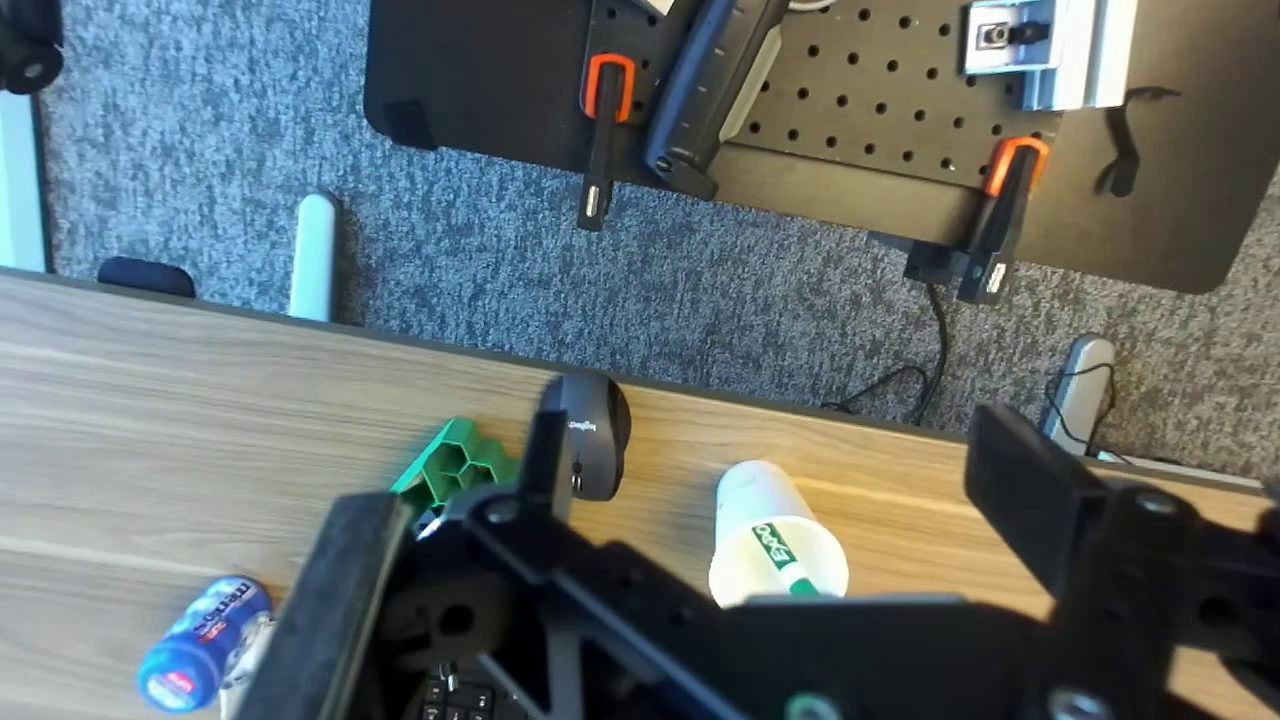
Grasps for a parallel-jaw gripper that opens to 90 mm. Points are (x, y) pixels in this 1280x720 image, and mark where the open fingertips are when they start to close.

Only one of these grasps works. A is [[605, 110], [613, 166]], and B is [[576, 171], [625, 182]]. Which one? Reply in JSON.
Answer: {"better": "B", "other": "too_narrow"}

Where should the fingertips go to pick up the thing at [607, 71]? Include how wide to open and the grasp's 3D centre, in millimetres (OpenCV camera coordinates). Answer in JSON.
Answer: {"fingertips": [[578, 140], [630, 144]], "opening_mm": 34, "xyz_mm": [-22, -140, 472]}

